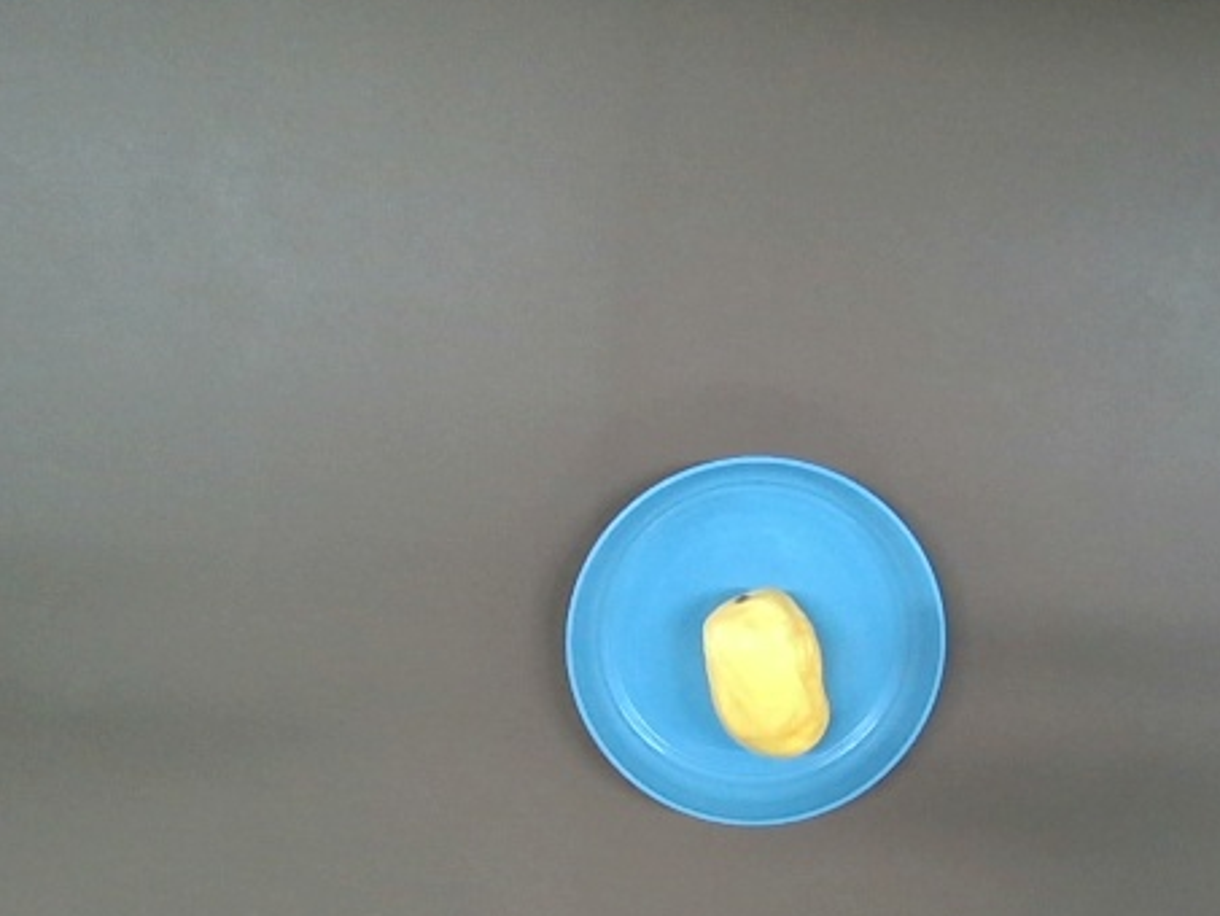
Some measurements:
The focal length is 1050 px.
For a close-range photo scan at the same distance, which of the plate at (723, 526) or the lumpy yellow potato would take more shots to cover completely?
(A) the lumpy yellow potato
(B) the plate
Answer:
(B)
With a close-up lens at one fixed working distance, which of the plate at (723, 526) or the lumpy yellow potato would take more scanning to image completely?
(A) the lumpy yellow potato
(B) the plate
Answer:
(B)
